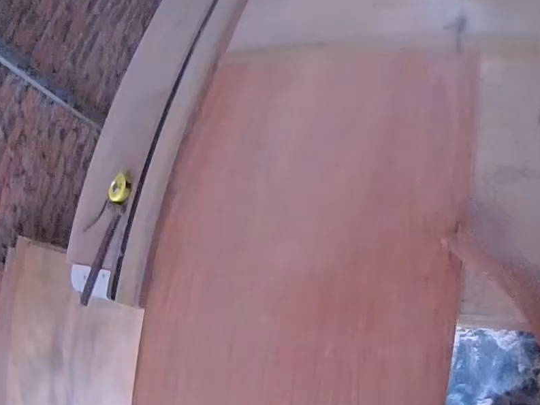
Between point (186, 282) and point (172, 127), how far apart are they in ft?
1.335

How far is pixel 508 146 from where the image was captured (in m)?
0.651

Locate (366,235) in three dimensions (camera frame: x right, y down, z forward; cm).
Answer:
(16.7, 5.8, 71.7)

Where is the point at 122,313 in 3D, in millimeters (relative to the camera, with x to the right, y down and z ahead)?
(-704, 489, 1823)

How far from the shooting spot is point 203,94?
1047 millimetres

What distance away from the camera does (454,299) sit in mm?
598

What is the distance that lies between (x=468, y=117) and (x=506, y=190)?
0.533ft

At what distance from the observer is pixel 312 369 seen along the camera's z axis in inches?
26.25

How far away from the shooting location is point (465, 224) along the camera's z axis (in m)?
0.637

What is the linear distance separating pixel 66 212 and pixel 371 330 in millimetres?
1860

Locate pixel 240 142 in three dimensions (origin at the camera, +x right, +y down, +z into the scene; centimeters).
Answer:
(-6.9, -13.2, 93.1)

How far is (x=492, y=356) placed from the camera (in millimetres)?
1185

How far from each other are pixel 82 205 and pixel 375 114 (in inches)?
33.36

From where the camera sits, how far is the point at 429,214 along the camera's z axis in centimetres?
67.1

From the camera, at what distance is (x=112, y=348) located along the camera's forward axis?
1.741m

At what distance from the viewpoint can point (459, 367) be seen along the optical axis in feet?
4.010
